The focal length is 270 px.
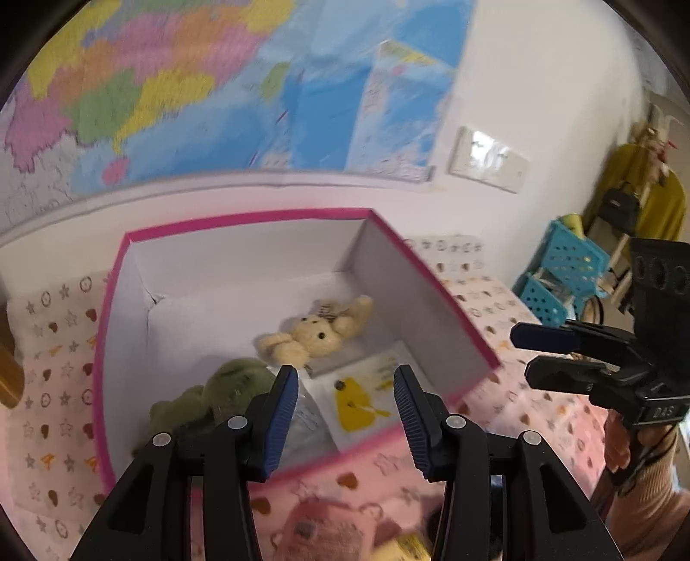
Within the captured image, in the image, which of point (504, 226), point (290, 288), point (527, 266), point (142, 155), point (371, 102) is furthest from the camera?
point (527, 266)

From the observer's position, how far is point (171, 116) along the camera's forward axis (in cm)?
16.8

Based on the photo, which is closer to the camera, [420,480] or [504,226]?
[420,480]

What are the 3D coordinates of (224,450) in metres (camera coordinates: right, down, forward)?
(-0.034, 0.041, 0.061)

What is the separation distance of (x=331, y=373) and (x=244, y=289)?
155 mm

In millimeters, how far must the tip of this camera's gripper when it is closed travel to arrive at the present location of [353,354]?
163

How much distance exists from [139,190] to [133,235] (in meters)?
0.053

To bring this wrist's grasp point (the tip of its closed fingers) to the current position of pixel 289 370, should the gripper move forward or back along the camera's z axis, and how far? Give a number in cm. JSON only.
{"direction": "back", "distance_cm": 2.3}

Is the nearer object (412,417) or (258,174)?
(412,417)

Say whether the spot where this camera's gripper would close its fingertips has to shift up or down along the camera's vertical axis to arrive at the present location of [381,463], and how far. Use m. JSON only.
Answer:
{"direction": "down", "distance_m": 0.114}

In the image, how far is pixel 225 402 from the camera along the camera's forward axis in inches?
6.01

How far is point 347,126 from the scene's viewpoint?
0.851ft

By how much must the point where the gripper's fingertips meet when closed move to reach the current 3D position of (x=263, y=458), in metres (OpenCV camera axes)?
(-0.024, 0.011, -0.065)

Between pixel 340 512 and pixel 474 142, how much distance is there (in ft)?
1.639

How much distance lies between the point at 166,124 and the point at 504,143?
1.680 ft

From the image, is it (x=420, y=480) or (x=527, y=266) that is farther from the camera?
(x=527, y=266)

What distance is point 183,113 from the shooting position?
0.172 meters

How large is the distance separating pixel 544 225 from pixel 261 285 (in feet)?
2.675

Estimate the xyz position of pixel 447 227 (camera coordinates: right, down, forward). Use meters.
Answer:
(0.189, -0.139, 0.457)

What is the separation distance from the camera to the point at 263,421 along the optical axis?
0.076 metres

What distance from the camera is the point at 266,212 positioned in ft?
0.857

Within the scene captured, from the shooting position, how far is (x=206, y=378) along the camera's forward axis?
0.749 feet

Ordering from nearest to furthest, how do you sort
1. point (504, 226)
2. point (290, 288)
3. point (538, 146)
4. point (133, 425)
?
point (133, 425) → point (290, 288) → point (538, 146) → point (504, 226)

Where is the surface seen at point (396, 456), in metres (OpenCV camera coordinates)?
(0.048, 0.147, 0.220)

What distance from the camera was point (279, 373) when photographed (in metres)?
0.105

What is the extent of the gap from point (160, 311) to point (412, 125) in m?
0.392

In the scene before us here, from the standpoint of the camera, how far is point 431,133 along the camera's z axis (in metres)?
0.304
